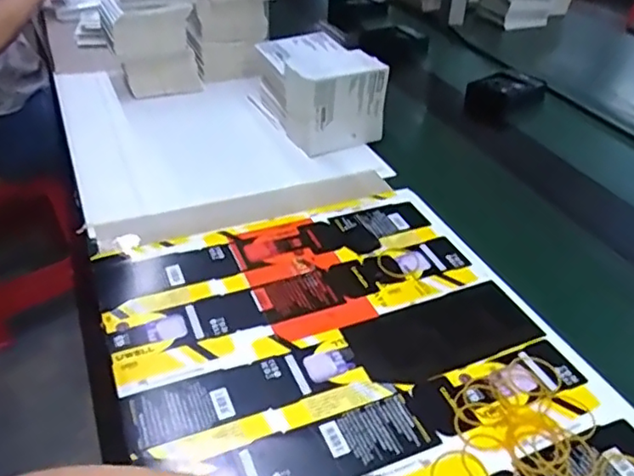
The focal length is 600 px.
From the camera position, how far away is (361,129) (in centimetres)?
86.6

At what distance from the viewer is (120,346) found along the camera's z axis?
21.87 inches

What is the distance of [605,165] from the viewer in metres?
0.927

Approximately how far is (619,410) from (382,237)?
299mm

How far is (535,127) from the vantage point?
978mm

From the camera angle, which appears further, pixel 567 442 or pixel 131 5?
pixel 131 5

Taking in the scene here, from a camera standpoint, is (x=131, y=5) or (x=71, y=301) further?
(x=71, y=301)

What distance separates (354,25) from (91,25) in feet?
1.965

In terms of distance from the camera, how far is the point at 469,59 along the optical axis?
4.428 ft

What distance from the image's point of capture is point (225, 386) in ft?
1.699

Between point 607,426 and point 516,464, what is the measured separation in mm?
93

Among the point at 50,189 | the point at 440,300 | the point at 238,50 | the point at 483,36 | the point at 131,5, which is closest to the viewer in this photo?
the point at 440,300

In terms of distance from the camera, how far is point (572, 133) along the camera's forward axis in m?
0.982

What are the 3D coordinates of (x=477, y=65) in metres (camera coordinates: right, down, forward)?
(0.363, -0.390, 1.349)

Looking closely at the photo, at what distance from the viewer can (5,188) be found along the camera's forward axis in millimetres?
1457

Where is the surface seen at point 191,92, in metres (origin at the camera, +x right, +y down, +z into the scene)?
(-0.218, -0.253, 1.035)

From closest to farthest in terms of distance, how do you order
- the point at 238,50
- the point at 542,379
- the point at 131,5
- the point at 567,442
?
the point at 567,442, the point at 542,379, the point at 131,5, the point at 238,50

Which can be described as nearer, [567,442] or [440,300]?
[567,442]

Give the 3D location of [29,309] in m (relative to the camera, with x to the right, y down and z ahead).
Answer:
(-0.784, 0.196, 1.623)

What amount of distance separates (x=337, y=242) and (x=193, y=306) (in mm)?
185

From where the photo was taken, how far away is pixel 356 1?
1412mm

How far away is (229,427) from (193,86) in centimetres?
70.5

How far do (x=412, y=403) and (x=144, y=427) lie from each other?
22.4 centimetres
